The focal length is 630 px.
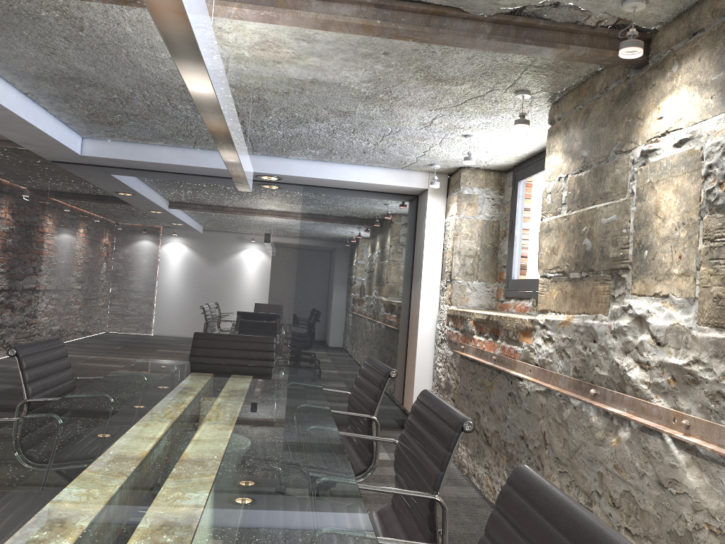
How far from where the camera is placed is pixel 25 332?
506 cm

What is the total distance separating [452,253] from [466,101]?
1705 millimetres

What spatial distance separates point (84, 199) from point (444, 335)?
3112mm

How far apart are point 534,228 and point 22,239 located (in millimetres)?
4001

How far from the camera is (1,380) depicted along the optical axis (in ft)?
16.5

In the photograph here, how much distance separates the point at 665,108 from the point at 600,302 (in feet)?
2.51

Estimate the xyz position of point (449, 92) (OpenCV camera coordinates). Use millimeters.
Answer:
(431, -884, 3093)

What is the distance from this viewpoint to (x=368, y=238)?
5.39 metres

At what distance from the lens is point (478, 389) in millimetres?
3838

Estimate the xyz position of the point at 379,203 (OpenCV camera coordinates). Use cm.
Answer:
(14, -59, 540)

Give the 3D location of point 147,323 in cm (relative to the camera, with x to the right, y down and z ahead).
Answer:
(-177, 42, 518)

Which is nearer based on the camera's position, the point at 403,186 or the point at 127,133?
the point at 127,133

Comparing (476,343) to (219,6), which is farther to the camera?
(476,343)

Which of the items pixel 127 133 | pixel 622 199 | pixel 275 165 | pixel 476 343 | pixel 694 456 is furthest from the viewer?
pixel 275 165

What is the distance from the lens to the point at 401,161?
478cm

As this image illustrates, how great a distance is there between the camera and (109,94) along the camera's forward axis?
140 inches

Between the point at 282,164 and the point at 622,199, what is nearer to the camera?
the point at 622,199

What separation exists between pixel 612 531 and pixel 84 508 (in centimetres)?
89

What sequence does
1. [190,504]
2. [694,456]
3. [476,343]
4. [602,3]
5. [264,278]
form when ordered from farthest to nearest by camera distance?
1. [264,278]
2. [476,343]
3. [602,3]
4. [694,456]
5. [190,504]

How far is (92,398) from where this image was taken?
213cm

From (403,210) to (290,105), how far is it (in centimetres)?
209

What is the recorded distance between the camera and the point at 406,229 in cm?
543

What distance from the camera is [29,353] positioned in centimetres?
242
